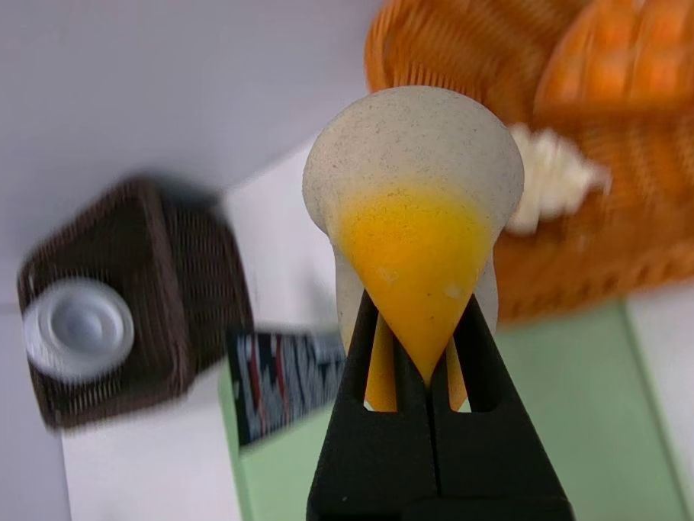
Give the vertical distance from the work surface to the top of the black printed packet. 12.3 cm
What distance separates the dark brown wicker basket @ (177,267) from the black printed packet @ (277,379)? 15.0 cm
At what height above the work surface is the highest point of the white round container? 11.6 cm
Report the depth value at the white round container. 54.7 cm
